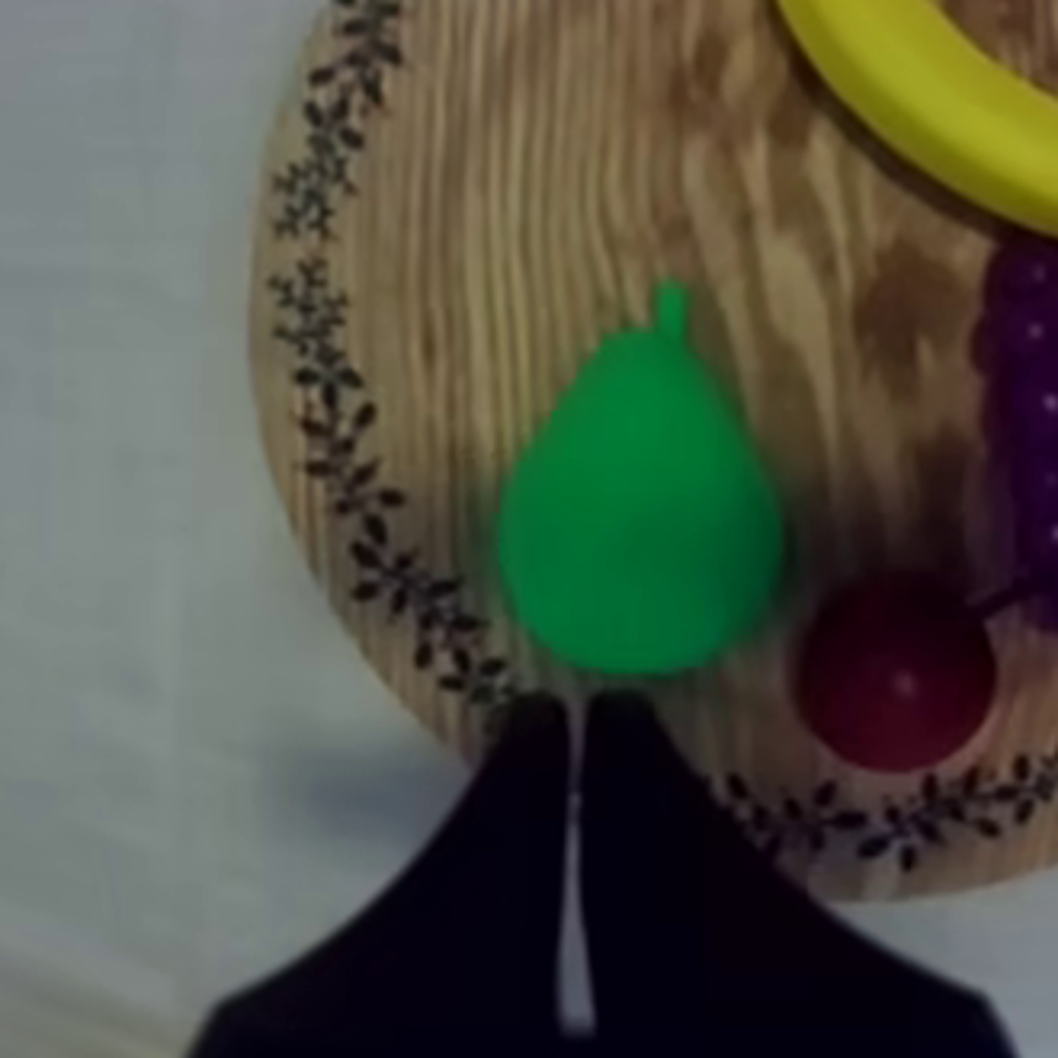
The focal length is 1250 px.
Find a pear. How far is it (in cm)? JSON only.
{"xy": [639, 514], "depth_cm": 28.5}
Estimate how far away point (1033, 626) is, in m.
0.32
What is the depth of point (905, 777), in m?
0.33
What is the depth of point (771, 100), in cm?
31.5
